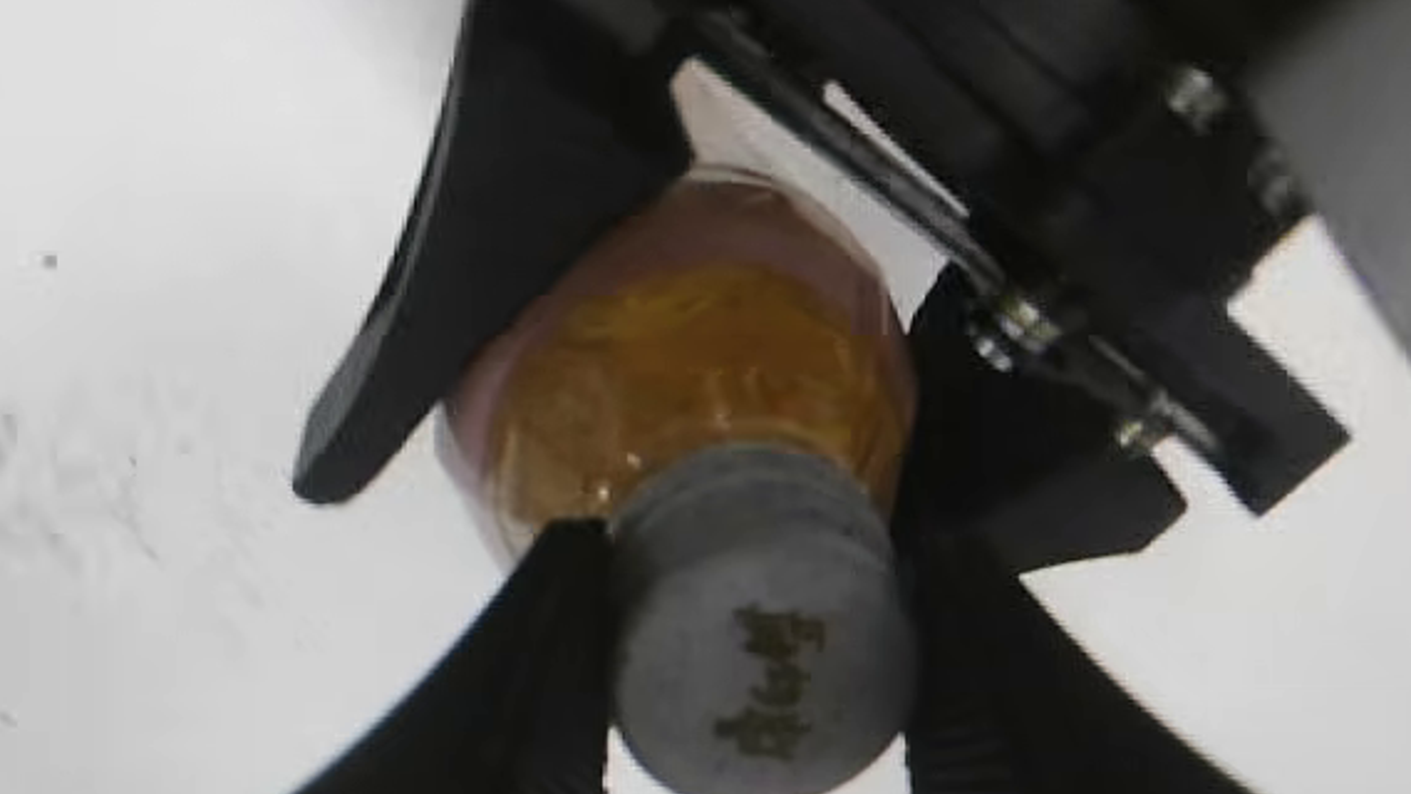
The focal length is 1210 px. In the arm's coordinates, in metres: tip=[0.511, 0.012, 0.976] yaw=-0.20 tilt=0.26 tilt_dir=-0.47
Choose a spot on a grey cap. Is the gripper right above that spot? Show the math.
Grey cap: at (765, 661)
Going straight down, the gripper lands at: (765, 623)
Offset right in the image ≈ -0.005 m
Offset up in the image ≈ 0.009 m, after correcting for the viewing angle (in raw pixels, the point is below the landing spot)
Image right, in the arm's axes = (cos(yaw), sin(yaw)) = (cos(-0.20), sin(-0.20)) = (0.980, -0.199)
Image up, in the arm's axes = (-sin(yaw), cos(yaw)) = (0.199, 0.980)
Move = offset right * image right + offset up * image up = -0.005 * (0.980, -0.199) + 0.009 * (0.199, 0.980) = (-0.003, 0.010) m
Target = tip + move = (0.511, 0.012) + (-0.003, 0.010) = (0.508, 0.022) m
Length of the move = sqrt((-0.003)^2 + 0.010^2) = 0.010 m
Lined up (within 0.02 m)? 0.010 < 0.02, so yes
